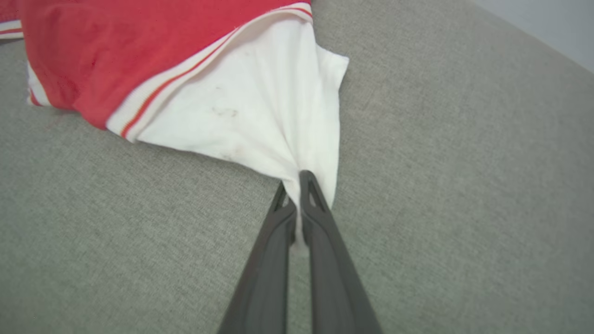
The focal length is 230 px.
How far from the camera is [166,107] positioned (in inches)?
5.64

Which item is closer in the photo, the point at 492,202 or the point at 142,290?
the point at 142,290

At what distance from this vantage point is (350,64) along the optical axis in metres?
0.18

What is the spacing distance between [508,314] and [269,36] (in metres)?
0.24

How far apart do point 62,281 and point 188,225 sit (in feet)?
0.25

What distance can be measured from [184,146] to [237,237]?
0.06 m

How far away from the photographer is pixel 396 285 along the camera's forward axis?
130 millimetres

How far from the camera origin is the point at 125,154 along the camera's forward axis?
13.8 cm

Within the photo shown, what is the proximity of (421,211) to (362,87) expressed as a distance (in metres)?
0.10

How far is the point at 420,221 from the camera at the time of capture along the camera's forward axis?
14.3cm

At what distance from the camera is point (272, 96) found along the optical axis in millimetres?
144

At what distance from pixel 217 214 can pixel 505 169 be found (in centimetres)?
21.0

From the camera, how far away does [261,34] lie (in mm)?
161

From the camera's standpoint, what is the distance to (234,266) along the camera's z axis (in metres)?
0.13

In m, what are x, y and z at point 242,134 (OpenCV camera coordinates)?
(-0.032, -0.019, 0.136)

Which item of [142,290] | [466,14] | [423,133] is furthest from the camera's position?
[466,14]

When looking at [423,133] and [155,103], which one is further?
[423,133]

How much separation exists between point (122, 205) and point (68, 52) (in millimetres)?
117

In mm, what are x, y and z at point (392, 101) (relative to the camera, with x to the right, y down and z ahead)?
(73, -48, 170)

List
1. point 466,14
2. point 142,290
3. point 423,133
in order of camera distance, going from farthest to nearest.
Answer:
point 466,14 → point 423,133 → point 142,290

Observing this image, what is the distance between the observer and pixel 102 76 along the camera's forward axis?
5.68 inches

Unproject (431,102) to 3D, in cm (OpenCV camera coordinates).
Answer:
(10.7, -5.0, 17.6)

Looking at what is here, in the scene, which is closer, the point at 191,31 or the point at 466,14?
the point at 191,31
